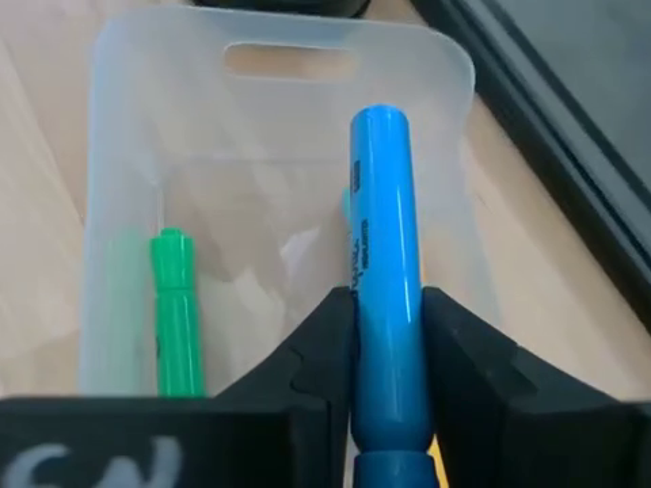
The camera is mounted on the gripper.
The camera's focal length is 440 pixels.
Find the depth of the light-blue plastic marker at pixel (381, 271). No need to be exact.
98mm or so.
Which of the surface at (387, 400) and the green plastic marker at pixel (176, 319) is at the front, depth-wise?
It's the surface at (387, 400).
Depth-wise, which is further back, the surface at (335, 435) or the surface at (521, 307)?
The more distant is the surface at (521, 307).
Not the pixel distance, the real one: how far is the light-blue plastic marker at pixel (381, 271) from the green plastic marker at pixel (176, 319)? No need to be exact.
About 109mm.
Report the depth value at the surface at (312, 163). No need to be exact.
About 239mm.
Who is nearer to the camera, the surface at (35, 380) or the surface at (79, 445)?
That would be the surface at (79, 445).
